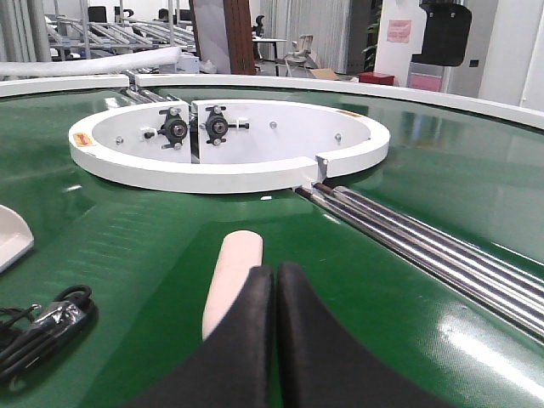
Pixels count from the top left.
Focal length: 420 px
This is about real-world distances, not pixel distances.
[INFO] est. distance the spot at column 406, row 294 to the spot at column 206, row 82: 138.1 cm
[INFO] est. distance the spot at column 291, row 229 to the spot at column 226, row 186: 13.1 cm
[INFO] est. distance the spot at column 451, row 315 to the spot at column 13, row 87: 133.5 cm
